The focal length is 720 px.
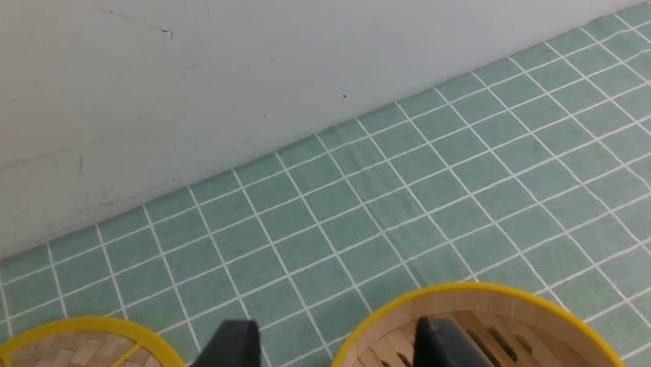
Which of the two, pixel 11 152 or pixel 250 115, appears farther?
pixel 250 115

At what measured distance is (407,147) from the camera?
29.79 inches

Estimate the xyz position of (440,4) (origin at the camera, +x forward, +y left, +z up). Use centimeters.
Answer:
(71.7, -11.3, 17.7)

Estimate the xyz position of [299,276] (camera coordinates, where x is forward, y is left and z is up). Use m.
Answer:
(0.662, 0.024, -0.085)

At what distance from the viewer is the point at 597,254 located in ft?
2.14

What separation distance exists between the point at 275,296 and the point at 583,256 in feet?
0.91

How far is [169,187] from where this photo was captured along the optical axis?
0.73m

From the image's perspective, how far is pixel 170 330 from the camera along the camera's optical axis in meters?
0.63

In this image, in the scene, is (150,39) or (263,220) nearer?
(150,39)

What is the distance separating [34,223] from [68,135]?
4.43 inches

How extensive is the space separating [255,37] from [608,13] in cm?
45.1

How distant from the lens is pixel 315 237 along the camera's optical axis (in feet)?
2.26

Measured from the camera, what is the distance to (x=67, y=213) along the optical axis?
69.4 centimetres

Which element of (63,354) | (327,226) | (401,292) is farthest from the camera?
(327,226)

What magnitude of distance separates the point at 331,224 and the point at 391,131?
13.9 centimetres

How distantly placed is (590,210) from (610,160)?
69mm

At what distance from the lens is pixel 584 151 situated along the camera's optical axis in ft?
2.40

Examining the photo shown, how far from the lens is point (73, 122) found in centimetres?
62.1

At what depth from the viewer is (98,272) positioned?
68.2 cm

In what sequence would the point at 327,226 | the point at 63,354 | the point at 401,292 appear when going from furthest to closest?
the point at 327,226
the point at 401,292
the point at 63,354

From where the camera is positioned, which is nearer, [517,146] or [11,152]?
[11,152]

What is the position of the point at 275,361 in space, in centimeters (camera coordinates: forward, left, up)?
(60.7, 4.2, -15.0)

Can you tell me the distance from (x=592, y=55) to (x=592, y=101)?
77mm
